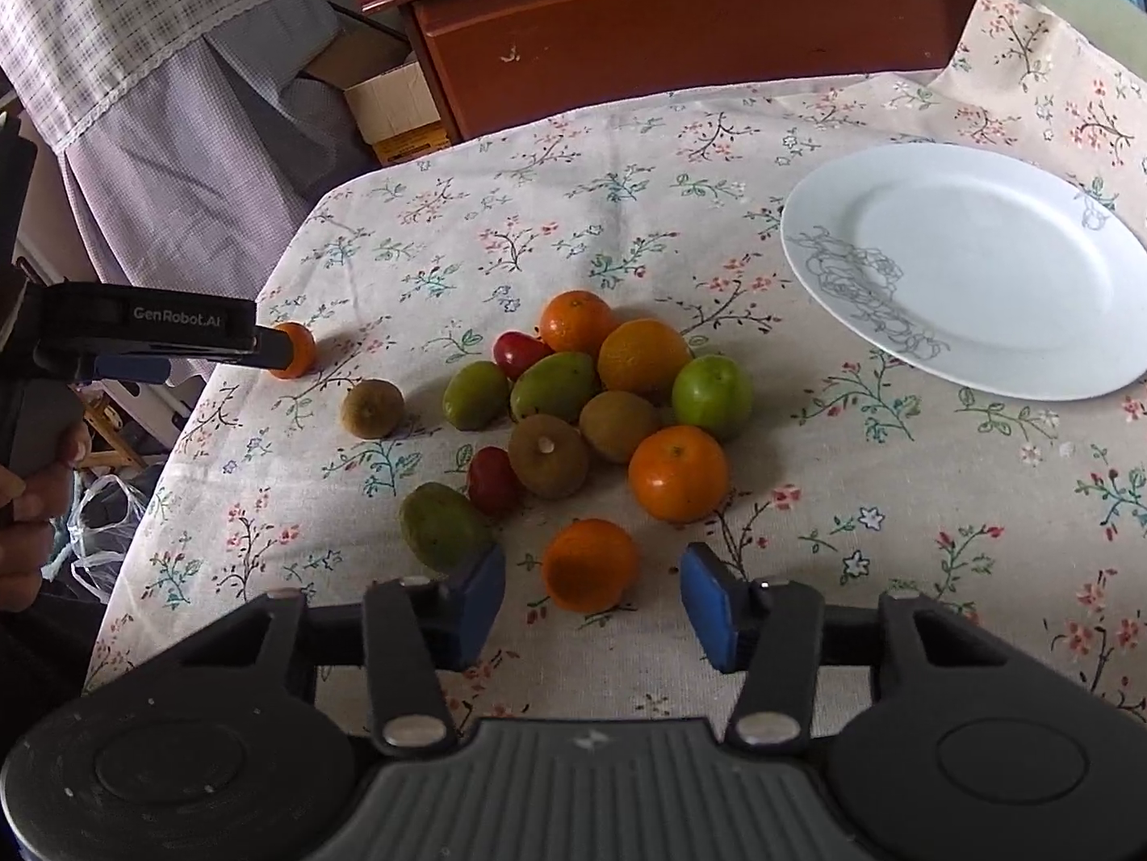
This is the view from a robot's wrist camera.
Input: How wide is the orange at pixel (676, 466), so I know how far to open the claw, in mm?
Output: About 32mm
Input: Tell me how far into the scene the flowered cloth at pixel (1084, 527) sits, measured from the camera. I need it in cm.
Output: About 15.3cm
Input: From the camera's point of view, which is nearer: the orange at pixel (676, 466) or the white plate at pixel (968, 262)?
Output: The orange
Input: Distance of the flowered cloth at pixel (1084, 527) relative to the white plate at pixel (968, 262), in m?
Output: About 0.142m
